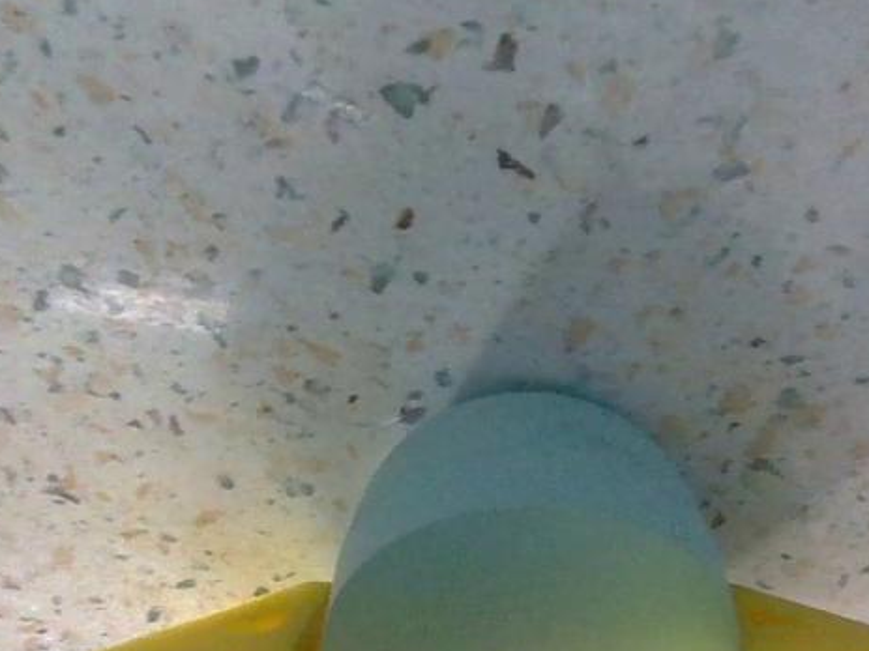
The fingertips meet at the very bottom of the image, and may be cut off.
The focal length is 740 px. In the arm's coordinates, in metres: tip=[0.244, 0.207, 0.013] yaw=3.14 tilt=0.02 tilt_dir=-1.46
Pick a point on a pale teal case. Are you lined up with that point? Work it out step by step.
Pale teal case: pixel (525, 586)
Where the gripper would land: (509, 619)
Error right in the image: about 0.001 m
Error up in the image: about 0.022 m
Image right, in the arm's axes = (cos(yaw), sin(yaw)) = (cos(3.14), sin(3.14)) = (-1.000, 0.002)
Image up, in the arm's axes = (-sin(yaw), cos(yaw)) = (-0.002, -1.000)
Move = error right * image right + error up * image up = 0.001 * (-1.000, 0.002) + 0.022 * (-0.002, -1.000) = (-0.001, -0.022) m
Target = tip + move = (0.244, 0.207) + (-0.001, -0.022) = (0.243, 0.185) m
Distance to move = sqrt((-0.001)^2 + (-0.022)^2) = 0.022 m
Lined up (within 0.02 m)? 0.022 >= 0.02, so no
